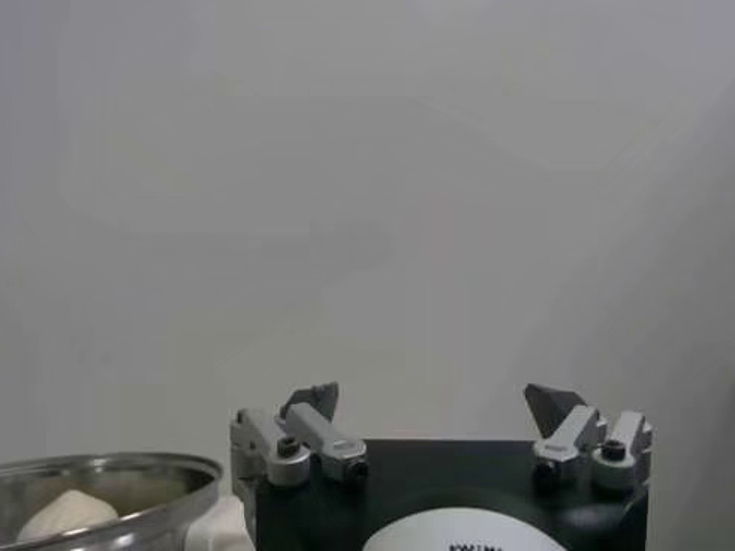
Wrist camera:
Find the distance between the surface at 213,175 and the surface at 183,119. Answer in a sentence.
It's about 9.4 centimeters.
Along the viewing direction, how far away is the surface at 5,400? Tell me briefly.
Estimated at 69.7 centimeters.
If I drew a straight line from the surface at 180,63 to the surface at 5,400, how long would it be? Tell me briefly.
Somewhere around 51.7 centimeters.
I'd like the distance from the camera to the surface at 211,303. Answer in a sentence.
The depth is 71.7 centimeters.
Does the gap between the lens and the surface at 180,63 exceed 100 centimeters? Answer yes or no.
No
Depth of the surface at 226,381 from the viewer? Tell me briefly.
70.1 centimeters.
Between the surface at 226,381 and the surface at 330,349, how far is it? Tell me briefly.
About 15.1 centimeters.
